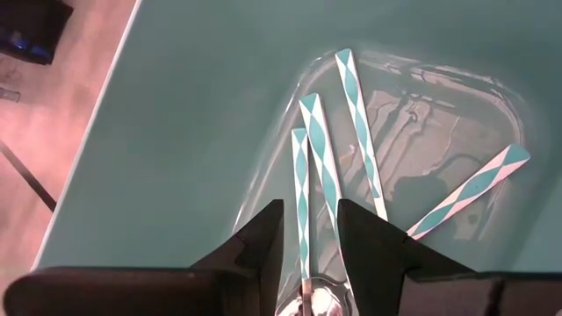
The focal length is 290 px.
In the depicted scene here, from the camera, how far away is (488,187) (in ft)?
0.498

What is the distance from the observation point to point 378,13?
15.4 centimetres

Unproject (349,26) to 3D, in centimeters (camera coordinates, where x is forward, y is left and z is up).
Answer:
(17.0, -4.0, 8.1)

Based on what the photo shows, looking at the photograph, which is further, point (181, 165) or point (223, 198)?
point (223, 198)

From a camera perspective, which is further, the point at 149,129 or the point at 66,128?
the point at 66,128

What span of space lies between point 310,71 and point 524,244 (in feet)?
0.509

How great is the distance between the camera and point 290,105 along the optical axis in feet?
0.664

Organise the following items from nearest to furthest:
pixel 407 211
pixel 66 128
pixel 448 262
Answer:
pixel 448 262, pixel 407 211, pixel 66 128

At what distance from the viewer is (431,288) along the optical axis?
0.162 ft

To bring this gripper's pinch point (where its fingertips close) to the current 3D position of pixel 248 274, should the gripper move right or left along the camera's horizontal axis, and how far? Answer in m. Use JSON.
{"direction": "left", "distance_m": 0.017}

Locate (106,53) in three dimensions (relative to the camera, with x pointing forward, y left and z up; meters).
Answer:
(1.711, 1.076, 0.650)

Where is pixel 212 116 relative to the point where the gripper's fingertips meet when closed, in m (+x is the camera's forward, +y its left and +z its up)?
(0.051, 0.050, 0.044)

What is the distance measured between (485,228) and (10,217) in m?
2.705

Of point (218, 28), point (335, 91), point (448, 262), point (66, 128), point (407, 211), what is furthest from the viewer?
point (66, 128)

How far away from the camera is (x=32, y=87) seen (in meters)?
2.037

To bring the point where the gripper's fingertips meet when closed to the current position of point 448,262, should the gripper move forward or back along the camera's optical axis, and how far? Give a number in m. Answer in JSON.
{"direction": "back", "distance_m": 0.048}

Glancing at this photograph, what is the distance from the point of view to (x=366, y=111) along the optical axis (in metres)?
0.183

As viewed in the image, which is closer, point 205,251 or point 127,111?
point 127,111

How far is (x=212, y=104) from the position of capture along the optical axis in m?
0.157

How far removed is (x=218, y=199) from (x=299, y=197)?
55 millimetres

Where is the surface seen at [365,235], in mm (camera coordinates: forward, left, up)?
(77, -22, -20)

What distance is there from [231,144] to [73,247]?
95mm

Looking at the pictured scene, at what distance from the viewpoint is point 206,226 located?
189 mm

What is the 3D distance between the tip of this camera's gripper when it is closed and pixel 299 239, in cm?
9.1

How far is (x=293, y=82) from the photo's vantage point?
7.79 inches

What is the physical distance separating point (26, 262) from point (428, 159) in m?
2.451

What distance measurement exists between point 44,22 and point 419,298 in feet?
8.607
